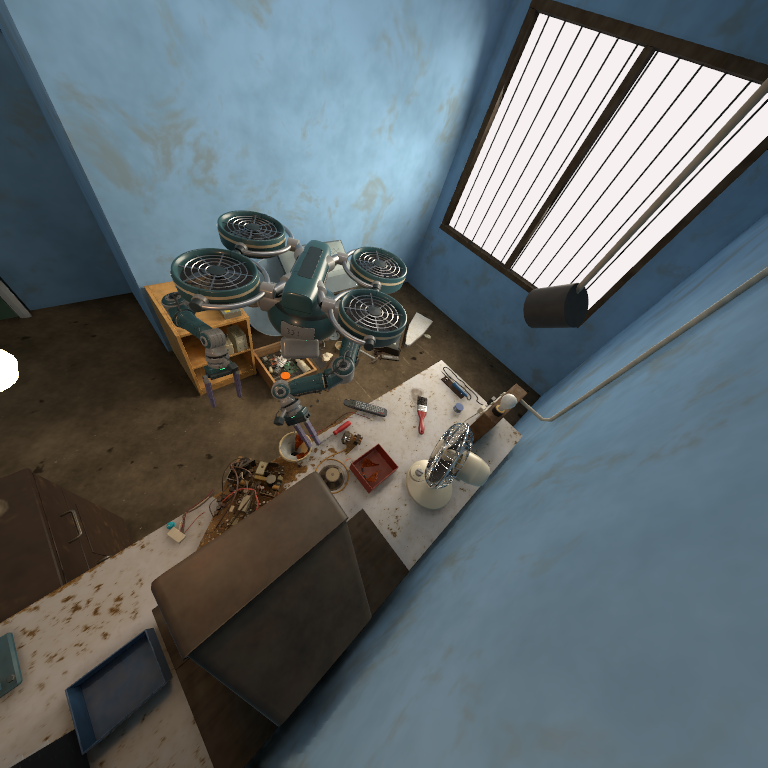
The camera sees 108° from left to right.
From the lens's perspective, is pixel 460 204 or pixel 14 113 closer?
pixel 14 113

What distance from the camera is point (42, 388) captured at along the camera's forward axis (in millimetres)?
1697

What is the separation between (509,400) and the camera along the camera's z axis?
113.1 cm

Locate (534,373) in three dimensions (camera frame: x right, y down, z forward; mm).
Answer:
(1551, -108, 2866)

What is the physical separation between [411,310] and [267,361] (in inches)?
68.96

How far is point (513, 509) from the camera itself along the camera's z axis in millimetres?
751

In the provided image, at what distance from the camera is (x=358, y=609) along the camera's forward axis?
637mm

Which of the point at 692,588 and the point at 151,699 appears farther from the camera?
the point at 151,699

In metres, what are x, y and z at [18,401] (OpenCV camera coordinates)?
(-2.132, 0.102, 1.622)

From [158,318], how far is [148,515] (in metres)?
1.210

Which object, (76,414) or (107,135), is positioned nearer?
(107,135)

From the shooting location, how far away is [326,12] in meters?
1.348

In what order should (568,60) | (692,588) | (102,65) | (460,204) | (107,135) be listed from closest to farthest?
(692,588) < (102,65) < (107,135) < (568,60) < (460,204)

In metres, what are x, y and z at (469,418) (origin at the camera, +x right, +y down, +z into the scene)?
(0.449, 0.181, 1.461)

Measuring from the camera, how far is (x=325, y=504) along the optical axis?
664 millimetres

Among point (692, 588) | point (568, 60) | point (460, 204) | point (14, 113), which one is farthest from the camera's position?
point (460, 204)

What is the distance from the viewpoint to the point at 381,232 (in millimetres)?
2644

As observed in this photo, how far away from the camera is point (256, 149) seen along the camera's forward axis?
1549 millimetres

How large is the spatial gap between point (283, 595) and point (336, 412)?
5.246 feet

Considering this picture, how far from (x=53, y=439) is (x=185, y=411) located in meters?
0.620

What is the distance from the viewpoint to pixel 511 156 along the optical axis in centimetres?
233.0

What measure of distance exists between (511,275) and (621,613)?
9.328 ft

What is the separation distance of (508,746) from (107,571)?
41.60 inches
